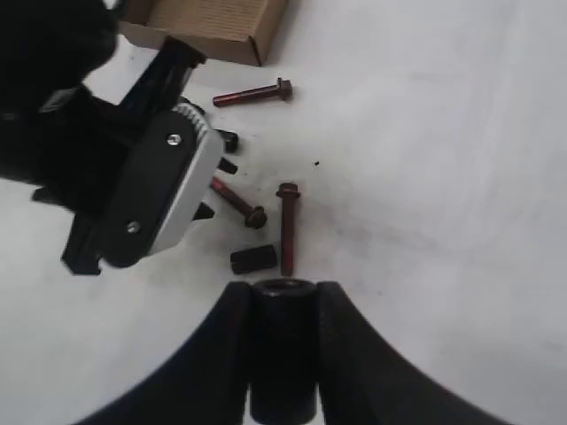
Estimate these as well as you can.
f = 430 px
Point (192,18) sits 44.9 cm from the camera.
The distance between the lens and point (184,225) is 19.5 cm.
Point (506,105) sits 35.0 cm from the camera.
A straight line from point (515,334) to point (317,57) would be 27.5 cm long.
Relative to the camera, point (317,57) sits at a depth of 40.4 cm.
